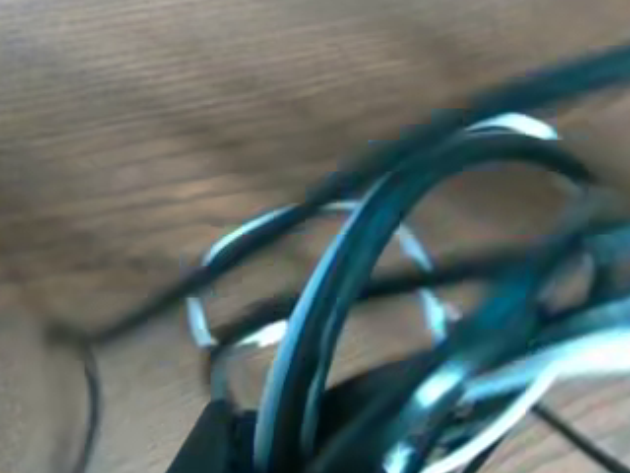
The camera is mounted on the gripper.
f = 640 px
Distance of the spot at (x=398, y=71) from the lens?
17.0 inches

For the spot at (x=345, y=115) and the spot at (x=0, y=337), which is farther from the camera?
The spot at (x=345, y=115)

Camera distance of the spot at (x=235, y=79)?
15.1 inches

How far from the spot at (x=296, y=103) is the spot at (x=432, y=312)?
5.9 inches

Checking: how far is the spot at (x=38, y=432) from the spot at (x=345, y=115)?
9.8 inches

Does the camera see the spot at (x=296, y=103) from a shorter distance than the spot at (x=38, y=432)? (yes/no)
No

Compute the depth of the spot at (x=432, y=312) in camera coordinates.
14.5 inches

